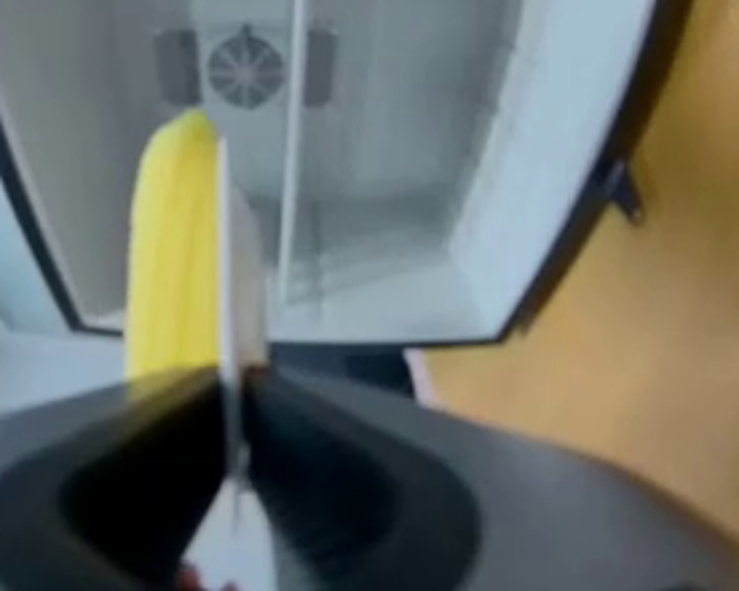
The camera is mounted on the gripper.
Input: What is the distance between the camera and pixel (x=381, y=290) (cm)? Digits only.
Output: 42.4
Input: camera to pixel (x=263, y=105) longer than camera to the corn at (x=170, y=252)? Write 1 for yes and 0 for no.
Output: 1
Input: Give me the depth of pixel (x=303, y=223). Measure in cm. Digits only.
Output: 46.0
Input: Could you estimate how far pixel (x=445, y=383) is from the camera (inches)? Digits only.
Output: 23.6
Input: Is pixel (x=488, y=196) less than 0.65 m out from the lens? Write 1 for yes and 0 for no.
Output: 1
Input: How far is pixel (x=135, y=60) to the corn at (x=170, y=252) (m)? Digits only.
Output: 0.336
